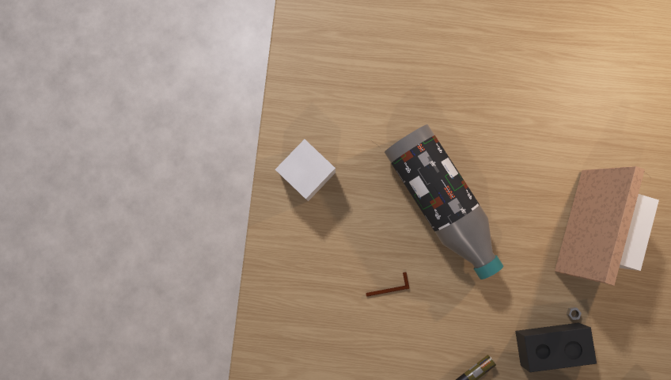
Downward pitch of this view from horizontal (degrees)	85 deg
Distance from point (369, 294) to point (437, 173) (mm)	161 mm
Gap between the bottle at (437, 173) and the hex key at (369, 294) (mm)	55 mm
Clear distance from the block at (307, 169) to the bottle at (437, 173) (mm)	59 mm
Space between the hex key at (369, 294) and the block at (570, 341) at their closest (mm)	132 mm
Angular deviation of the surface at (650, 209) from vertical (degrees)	90 deg
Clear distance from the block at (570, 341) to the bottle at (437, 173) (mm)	78 mm
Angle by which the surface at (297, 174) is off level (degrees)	0 deg
